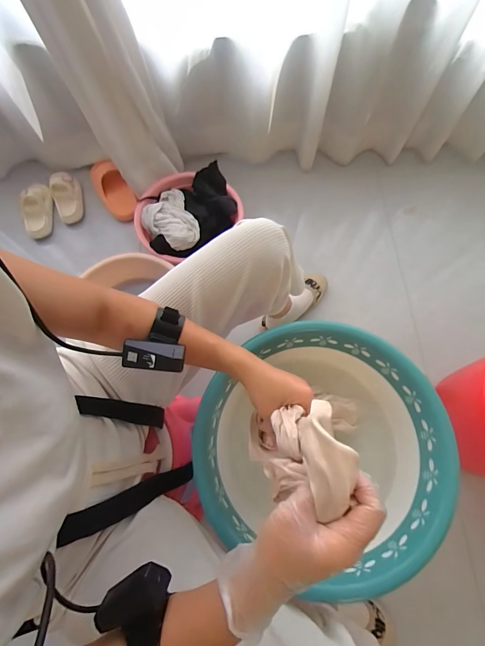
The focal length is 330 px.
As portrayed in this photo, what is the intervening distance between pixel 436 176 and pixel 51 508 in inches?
57.20

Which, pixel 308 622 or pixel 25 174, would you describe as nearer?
pixel 308 622

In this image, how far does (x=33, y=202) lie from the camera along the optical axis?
1.048 m

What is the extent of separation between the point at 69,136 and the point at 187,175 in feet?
1.300

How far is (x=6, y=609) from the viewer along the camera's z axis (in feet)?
0.749

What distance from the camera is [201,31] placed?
85.3 cm

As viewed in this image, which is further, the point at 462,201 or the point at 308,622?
the point at 462,201

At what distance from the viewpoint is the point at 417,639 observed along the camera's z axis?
1173mm

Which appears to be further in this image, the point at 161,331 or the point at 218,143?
the point at 218,143

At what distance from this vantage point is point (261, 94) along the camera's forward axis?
95.0 cm

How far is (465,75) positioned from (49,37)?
104.2 cm

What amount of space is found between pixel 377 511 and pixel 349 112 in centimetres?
113.4

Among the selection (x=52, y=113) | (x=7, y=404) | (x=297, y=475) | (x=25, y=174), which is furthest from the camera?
(x=25, y=174)

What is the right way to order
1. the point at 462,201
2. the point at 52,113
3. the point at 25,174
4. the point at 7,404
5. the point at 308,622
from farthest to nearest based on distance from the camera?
the point at 462,201, the point at 25,174, the point at 52,113, the point at 308,622, the point at 7,404

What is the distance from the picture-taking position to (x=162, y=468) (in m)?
0.553

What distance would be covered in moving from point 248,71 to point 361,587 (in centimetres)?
112.4

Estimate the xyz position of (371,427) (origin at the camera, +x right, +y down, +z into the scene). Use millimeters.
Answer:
(231, 187, 585)

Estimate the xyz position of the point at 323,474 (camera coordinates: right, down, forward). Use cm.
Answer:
(6.4, 12.0, 25.9)

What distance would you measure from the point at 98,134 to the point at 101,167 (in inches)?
6.00

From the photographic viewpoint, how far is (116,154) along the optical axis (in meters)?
0.929

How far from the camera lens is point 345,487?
0.805 feet

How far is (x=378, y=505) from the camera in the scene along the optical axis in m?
0.241

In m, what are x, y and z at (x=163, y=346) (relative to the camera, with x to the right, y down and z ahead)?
(-0.091, 0.027, 0.382)
